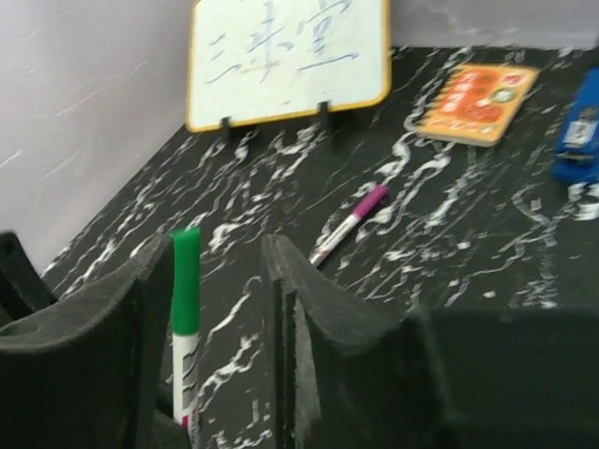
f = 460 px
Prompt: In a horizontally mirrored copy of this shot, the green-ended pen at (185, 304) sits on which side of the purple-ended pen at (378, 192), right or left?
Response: Right

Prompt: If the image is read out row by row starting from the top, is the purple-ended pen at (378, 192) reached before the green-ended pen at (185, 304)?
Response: Yes

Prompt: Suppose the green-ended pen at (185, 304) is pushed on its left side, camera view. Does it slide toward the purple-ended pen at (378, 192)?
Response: Yes

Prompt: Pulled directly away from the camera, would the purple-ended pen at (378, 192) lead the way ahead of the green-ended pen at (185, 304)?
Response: Yes

